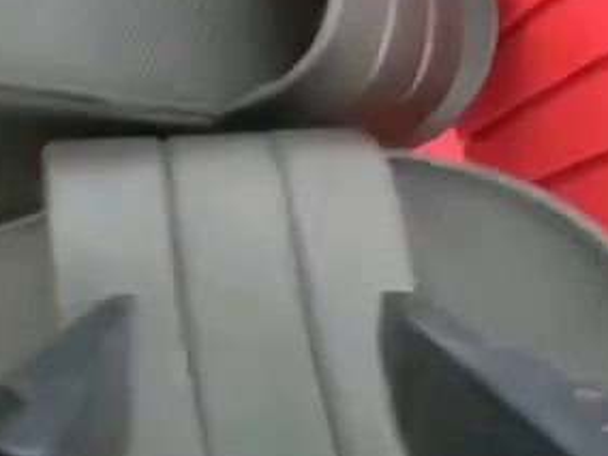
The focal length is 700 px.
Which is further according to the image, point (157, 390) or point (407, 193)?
point (407, 193)

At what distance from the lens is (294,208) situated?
147 mm

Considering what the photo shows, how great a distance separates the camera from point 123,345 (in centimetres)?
8.8

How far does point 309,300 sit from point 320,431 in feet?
0.083

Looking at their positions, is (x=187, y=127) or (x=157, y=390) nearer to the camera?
(x=157, y=390)

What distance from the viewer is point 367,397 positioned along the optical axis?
141 millimetres

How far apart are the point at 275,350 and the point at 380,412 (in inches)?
0.93

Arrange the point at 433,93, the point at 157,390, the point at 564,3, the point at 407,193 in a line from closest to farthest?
the point at 157,390 < the point at 407,193 < the point at 433,93 < the point at 564,3

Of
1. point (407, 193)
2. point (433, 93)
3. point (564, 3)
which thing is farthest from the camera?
point (564, 3)

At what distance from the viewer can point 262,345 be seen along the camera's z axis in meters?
0.138

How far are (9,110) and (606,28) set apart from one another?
0.209 metres

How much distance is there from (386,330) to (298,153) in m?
0.058

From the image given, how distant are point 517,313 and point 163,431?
0.083 meters

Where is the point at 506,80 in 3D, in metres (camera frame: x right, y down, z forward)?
(0.083, -0.063, 0.305)

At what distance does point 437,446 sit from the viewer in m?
0.089

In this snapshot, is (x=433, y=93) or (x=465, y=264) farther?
(x=433, y=93)

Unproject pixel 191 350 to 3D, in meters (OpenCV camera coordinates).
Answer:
(-0.022, 0.024, 0.134)

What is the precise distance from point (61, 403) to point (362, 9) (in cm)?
13.7

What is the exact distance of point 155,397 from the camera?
0.424 feet

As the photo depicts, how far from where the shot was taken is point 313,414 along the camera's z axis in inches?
5.43

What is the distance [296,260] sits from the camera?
14.4cm

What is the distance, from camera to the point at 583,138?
27.7cm

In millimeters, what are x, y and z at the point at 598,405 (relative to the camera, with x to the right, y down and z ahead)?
(28, 17, 74)
